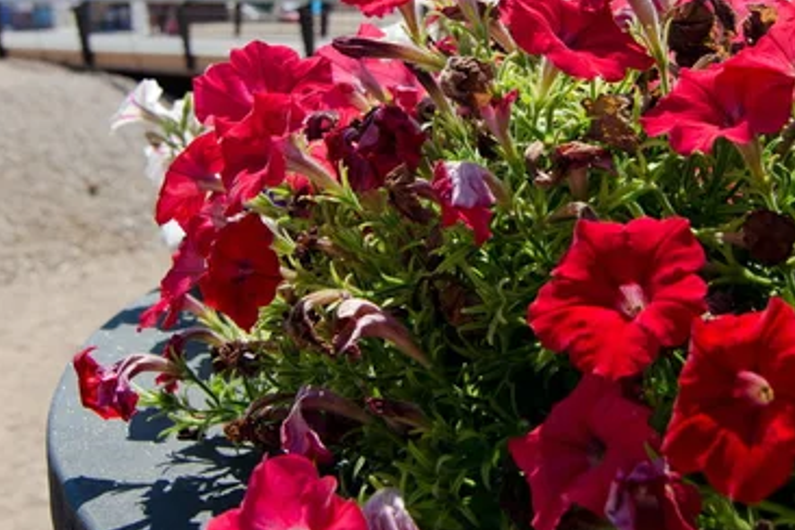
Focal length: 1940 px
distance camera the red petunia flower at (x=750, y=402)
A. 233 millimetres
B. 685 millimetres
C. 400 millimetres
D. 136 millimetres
B

